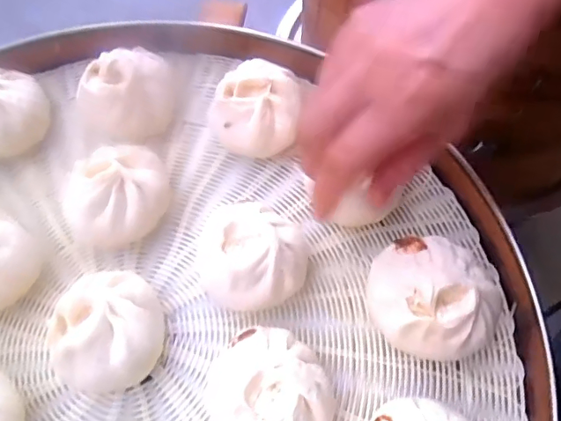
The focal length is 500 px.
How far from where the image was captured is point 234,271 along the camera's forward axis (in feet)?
0.94

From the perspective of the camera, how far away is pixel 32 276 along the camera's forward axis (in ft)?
1.03

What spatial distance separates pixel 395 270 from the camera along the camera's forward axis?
287 mm

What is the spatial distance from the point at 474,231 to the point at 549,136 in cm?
33.9

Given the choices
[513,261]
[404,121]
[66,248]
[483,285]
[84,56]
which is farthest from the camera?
[84,56]

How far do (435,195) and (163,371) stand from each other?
0.22m

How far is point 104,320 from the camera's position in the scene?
0.27 meters

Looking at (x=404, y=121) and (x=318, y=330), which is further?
(x=318, y=330)

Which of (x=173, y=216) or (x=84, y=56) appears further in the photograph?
(x=84, y=56)

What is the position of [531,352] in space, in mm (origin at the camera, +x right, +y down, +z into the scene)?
(149, 84, 296)

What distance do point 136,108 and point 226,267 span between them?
0.475 ft

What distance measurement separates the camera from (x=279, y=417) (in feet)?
0.82

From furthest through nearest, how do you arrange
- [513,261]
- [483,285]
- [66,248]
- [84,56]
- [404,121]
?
[84,56]
[66,248]
[513,261]
[483,285]
[404,121]

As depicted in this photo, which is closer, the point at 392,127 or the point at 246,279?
the point at 392,127

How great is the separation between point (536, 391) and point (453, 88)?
0.19m

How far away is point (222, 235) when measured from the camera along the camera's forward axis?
0.29 metres

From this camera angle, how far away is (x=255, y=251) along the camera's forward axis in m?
0.29

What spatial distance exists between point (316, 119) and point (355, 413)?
170mm

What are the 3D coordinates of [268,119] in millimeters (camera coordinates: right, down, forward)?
(-8, -63, 343)

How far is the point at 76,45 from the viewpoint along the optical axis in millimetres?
403

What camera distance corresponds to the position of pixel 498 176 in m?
0.66

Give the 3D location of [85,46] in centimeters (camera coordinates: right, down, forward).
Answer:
(-15.8, -13.3, 40.6)

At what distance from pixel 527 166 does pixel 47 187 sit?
1.863ft
